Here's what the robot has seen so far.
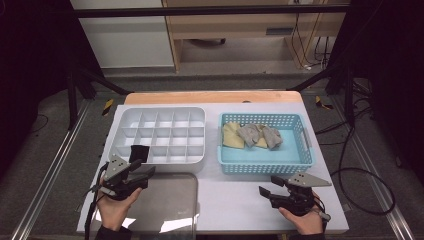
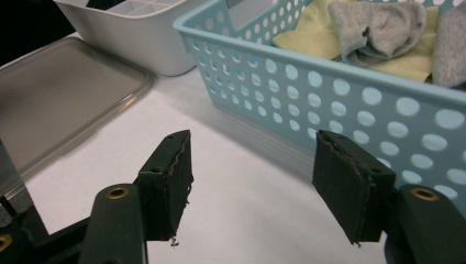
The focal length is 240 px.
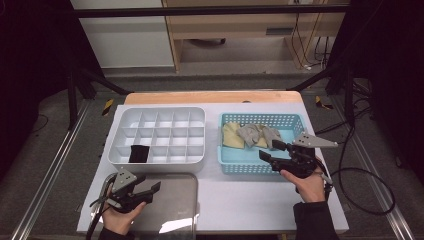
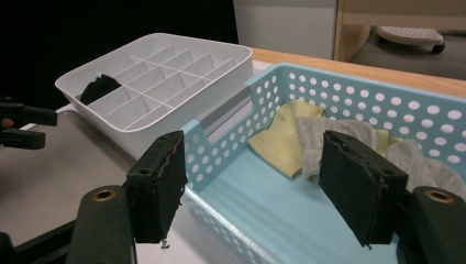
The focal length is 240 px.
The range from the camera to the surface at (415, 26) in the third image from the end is 0.217 meters.
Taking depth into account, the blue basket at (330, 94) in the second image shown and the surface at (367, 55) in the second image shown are 0.128 meters apart.
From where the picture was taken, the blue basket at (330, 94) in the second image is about 0.130 meters away.
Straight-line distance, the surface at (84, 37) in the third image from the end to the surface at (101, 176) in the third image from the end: 0.323 meters.
